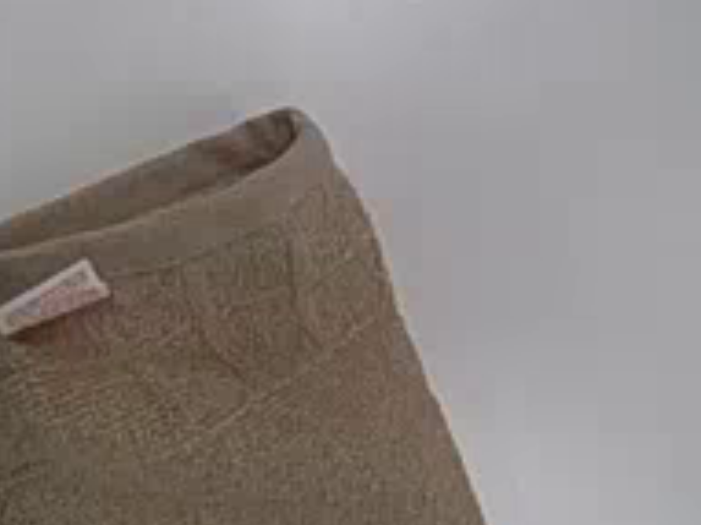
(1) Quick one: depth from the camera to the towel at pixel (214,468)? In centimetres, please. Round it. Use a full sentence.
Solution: The z-distance from the camera to the towel at pixel (214,468) is 23 cm.
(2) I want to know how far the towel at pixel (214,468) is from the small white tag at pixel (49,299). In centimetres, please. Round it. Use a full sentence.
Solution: distance from the towel at pixel (214,468) to the small white tag at pixel (49,299) is roughly 7 cm
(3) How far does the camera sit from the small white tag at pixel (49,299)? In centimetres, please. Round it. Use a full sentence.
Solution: The small white tag at pixel (49,299) has a depth from the camera of 19 cm.
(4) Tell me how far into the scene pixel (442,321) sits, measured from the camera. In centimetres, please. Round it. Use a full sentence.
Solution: Pixel (442,321) lies at roughly 28 cm from the camera.
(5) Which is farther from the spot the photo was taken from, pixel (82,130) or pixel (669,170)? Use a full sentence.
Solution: In terms of distance to the camera, between pixel (82,130) and pixel (669,170) the larger belongs to pixel (669,170).
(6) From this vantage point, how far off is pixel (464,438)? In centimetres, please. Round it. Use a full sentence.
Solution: From the look of it, pixel (464,438) is 28 cm from the camera.
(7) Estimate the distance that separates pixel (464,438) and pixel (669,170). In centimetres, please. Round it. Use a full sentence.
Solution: From pixel (464,438) to pixel (669,170) it is 15 cm.
